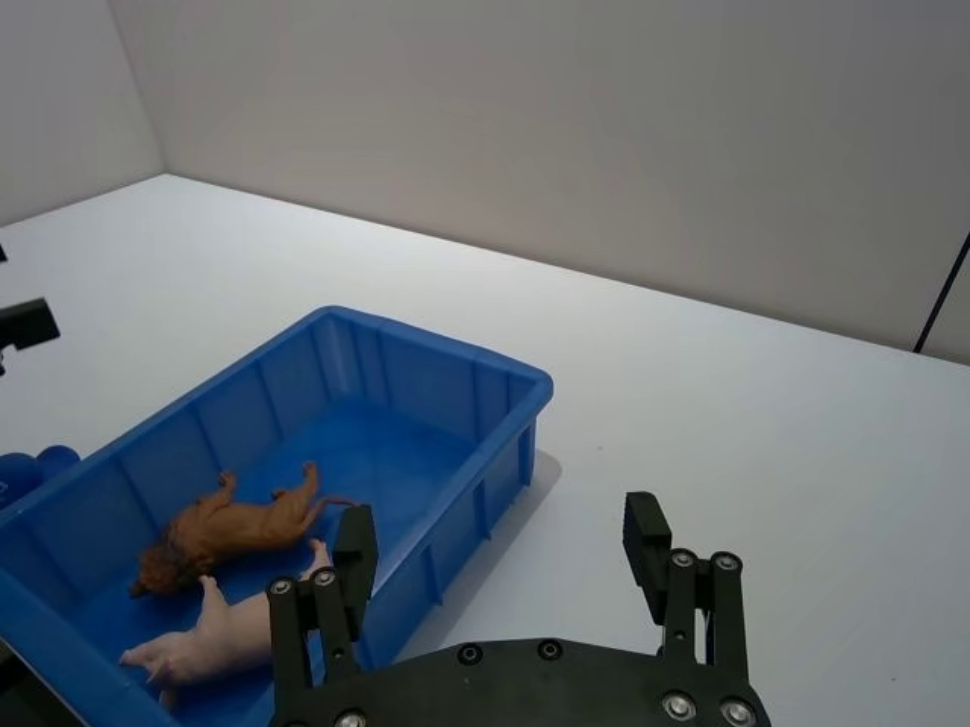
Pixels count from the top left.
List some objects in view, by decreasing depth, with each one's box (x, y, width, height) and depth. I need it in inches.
- blue plastic bin: [0, 307, 552, 420]; 15.8 in
- blue round object: [36, 445, 44, 37]; 14.2 in
- brown lion toy: [129, 462, 227, 136]; 12.1 in
- pink pig toy: [120, 539, 210, 170]; 10.3 in

